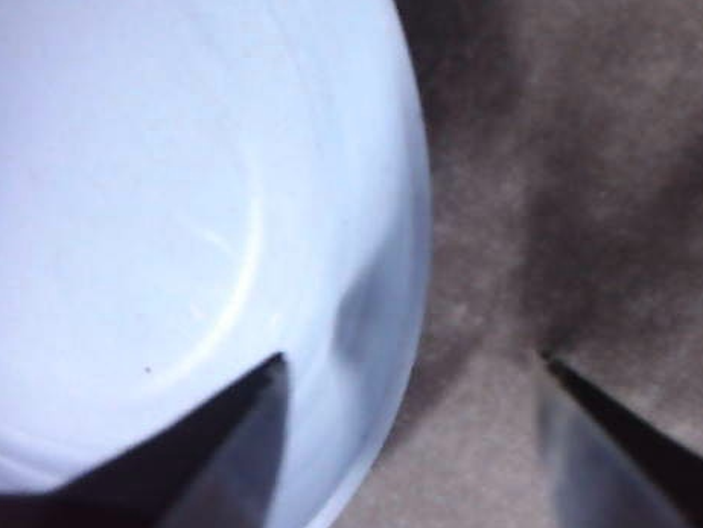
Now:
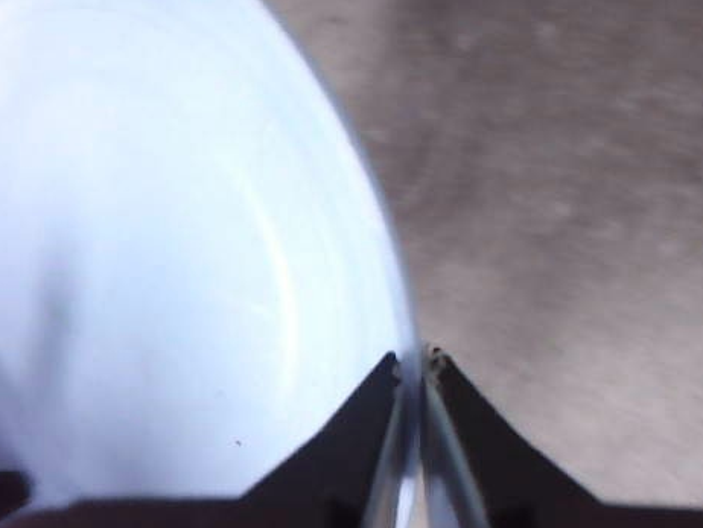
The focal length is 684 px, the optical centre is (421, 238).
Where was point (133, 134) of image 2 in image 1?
out of view
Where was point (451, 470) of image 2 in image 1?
on the gripper
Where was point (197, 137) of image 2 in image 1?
out of view
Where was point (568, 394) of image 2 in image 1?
out of view
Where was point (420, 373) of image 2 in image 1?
on the gripper
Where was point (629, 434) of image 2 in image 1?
out of view
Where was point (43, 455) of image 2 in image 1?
out of view
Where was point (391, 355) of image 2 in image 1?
on the gripper
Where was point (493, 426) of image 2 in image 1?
on the gripper
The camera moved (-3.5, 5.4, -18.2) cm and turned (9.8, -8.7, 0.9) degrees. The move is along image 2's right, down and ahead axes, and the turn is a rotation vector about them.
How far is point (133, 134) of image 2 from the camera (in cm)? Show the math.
Match in image 1: out of view, so can't triangulate
Estimated depth ≈ 16.3 cm
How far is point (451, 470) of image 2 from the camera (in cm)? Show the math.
Match in image 1: it moves with the camera, so can't triangulate
Estimated depth ≈ 9.2 cm
